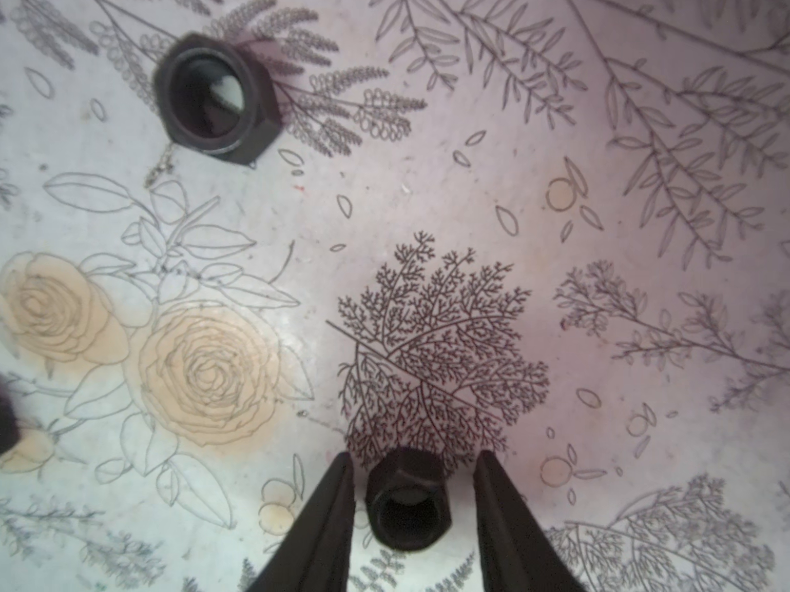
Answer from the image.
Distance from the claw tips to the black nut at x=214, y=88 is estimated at 102 millimetres.
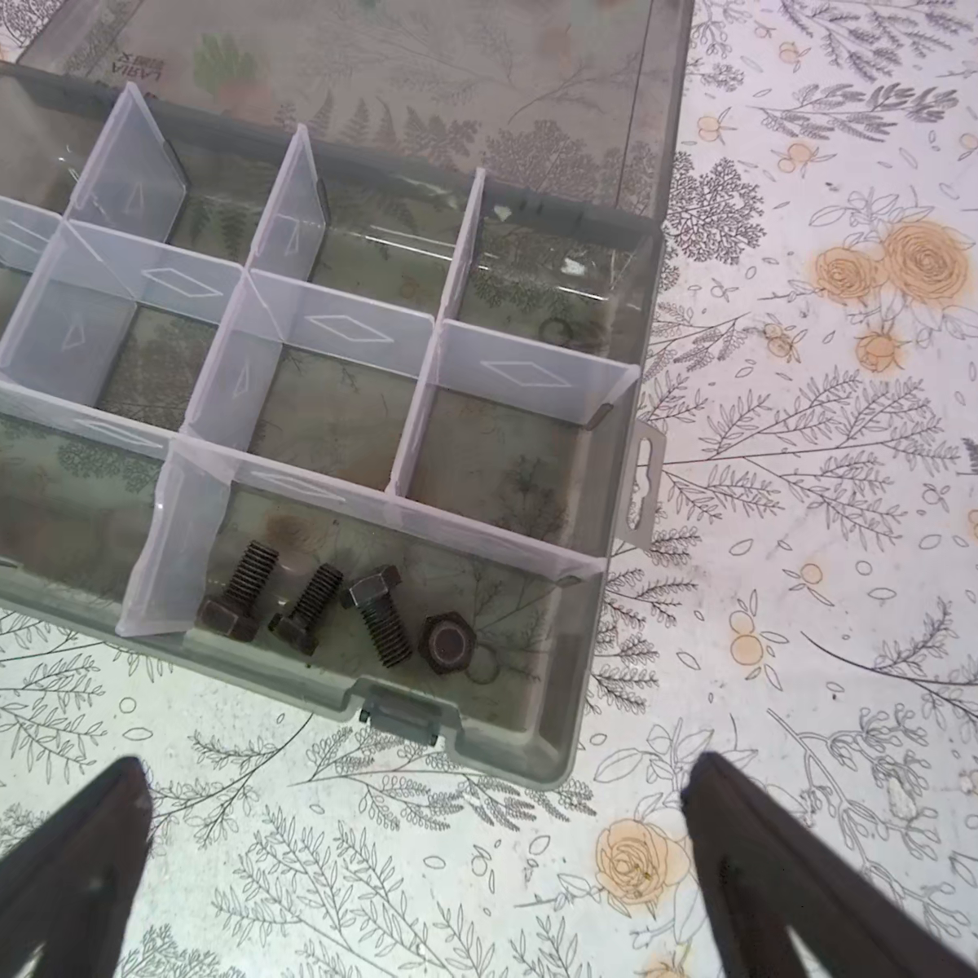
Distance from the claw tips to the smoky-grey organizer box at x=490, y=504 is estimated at 151 millimetres.
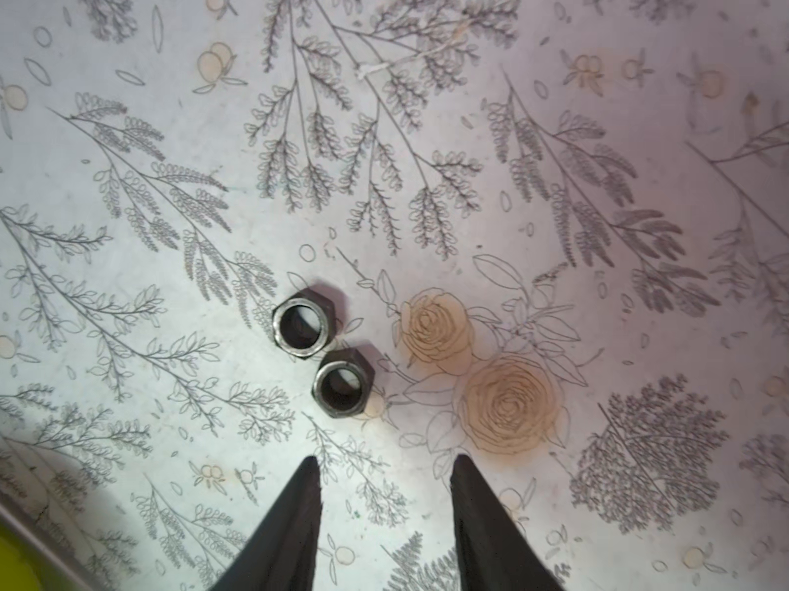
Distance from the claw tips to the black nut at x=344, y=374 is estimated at 43 millimetres.
